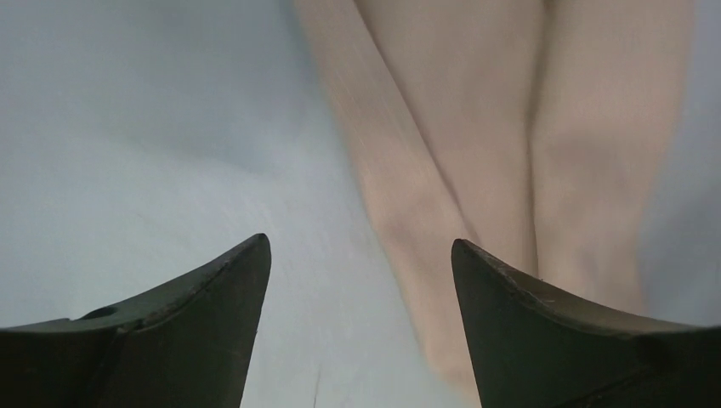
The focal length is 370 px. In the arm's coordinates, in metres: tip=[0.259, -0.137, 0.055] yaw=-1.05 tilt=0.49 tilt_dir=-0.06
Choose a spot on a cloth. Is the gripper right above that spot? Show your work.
Cloth: at (504, 98)
Spot straight below the gripper: (333, 200)
Offset right in the image ≈ 0.091 m
Offset up in the image ≈ 0.048 m
Image right, in the arm's axes = (cos(yaw), sin(yaw)) = (cos(-1.05), sin(-1.05)) = (0.498, -0.867)
Image up, in the arm's axes = (-sin(yaw), cos(yaw)) = (0.867, 0.498)
Move = offset right · image right + offset up · image up = 0.091 · (0.498, -0.867) + 0.048 · (0.867, 0.498) = (0.087, -0.055) m
Goal = tip + move = (0.259, -0.137) + (0.087, -0.055) = (0.346, -0.192) m
Length of the move = √(0.087² + (-0.055)²) = 0.103 m
Lined up (within 0.02 m)? 0.103 ≥ 0.02, so no
